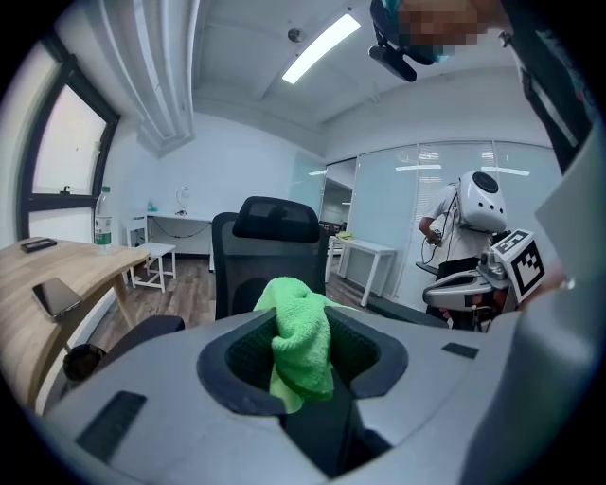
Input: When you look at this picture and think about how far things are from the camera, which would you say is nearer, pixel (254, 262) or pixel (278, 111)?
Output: pixel (254, 262)
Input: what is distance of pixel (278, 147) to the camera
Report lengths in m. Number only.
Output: 2.58
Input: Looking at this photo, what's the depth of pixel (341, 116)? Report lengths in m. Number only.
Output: 2.72
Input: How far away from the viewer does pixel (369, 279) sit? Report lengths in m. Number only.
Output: 1.73
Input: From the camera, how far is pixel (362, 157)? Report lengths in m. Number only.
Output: 2.46
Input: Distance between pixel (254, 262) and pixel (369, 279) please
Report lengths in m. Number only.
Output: 1.66
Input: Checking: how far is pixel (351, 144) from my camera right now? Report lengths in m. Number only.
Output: 2.59
